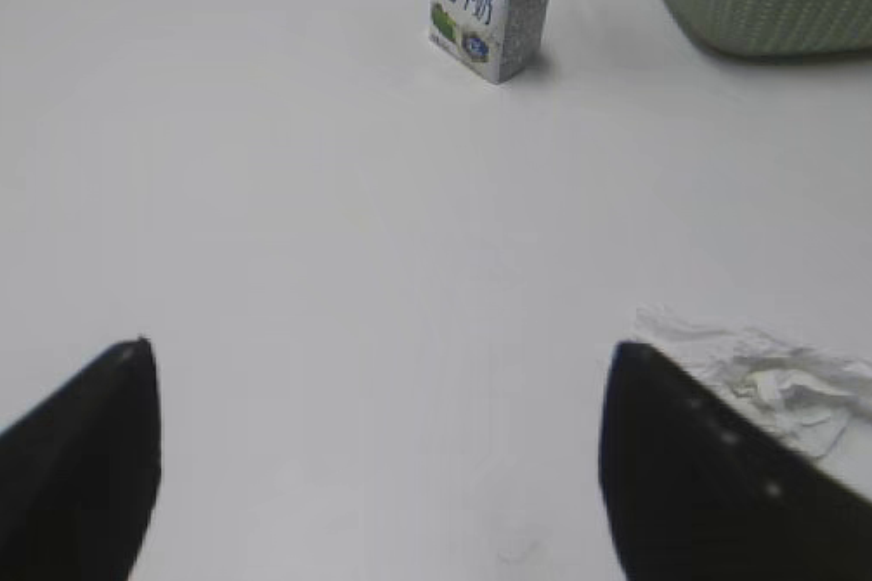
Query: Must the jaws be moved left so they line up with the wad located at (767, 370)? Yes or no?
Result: no
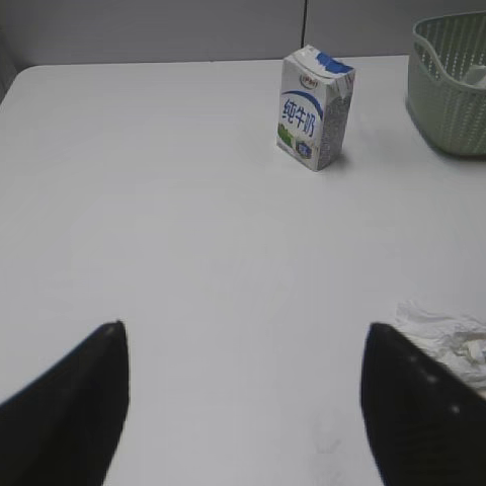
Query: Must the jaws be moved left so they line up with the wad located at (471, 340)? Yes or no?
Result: no
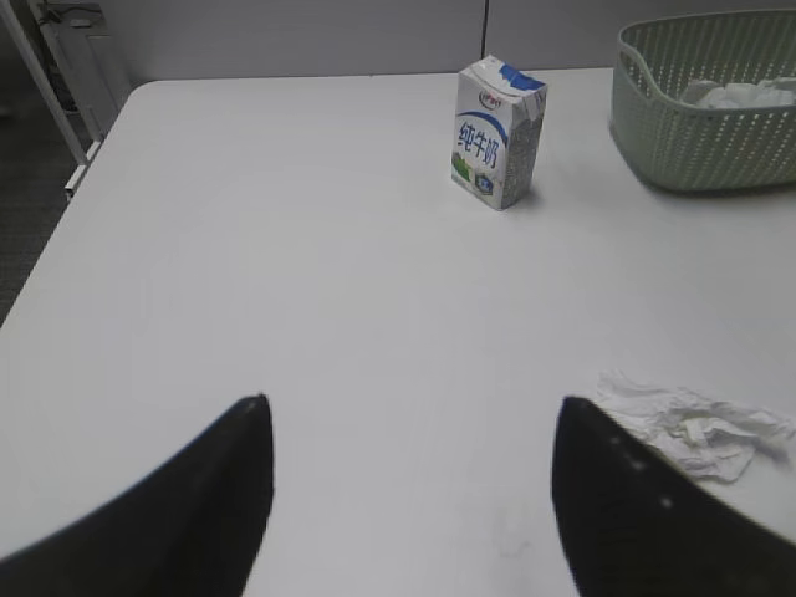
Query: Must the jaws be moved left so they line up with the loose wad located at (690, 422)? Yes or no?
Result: no
